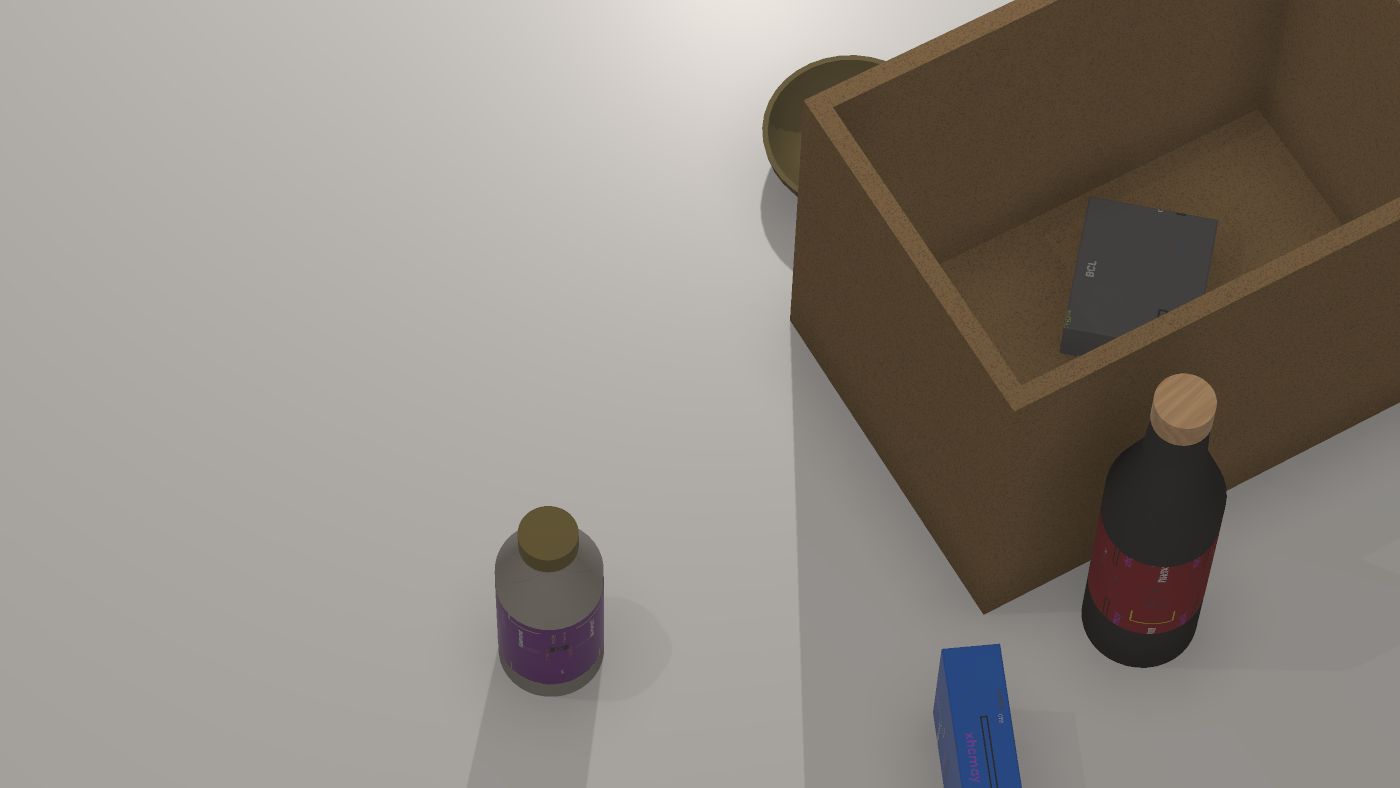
Input: Check whether the distance from the camera to pixel (200, 99) exceeds 5m.
a) Yes b) No
Output: b
Input: I want to know how far the bottle at pixel (550, 604) is from the camera.
a) 2.39m b) 6.36m c) 10.38m d) 3.90m
Output: a
Input: What's the range from the camera to pixel (365, 584)?
a) 6.17m b) 3.93m c) 2.50m
Output: c
Input: Is the box at pixel (1133, 270) more distant from the camera than 1m?
a) Yes b) No
Output: a
Input: Tell me the distance from the camera to pixel (1053, 342).
a) 1.38m b) 2.57m c) 0.74m d) 4.79m
Output: b
